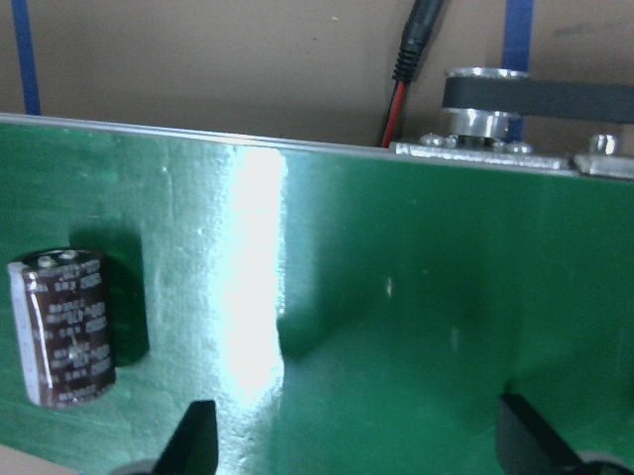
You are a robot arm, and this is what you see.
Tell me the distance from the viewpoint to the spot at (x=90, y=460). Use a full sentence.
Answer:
The spot at (x=90, y=460) appears at a camera distance of 19.9 centimetres.
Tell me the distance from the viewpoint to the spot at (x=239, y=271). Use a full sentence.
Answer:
The spot at (x=239, y=271) appears at a camera distance of 15.9 centimetres.
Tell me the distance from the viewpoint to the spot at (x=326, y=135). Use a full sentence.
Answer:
The spot at (x=326, y=135) appears at a camera distance of 21.0 centimetres.
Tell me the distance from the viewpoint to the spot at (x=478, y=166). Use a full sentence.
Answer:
The spot at (x=478, y=166) appears at a camera distance of 12.9 centimetres.
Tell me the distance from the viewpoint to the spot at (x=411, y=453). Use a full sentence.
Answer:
The spot at (x=411, y=453) appears at a camera distance of 15.7 centimetres.
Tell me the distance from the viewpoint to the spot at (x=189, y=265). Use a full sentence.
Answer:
The spot at (x=189, y=265) appears at a camera distance of 16.4 centimetres.
